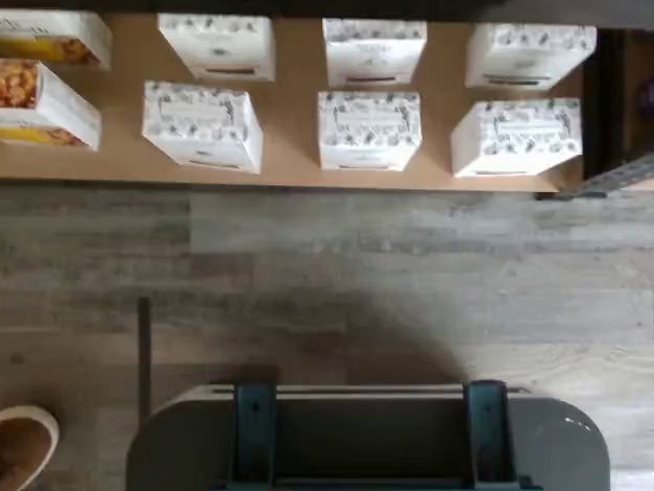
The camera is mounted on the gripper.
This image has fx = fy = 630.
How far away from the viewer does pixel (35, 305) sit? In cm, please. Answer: 99.2 cm
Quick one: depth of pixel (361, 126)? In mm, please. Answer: 745 mm
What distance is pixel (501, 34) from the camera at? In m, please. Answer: 0.744 m
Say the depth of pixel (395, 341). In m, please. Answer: 0.983 m
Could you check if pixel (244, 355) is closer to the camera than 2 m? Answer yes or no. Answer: yes
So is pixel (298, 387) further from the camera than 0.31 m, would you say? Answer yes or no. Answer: yes
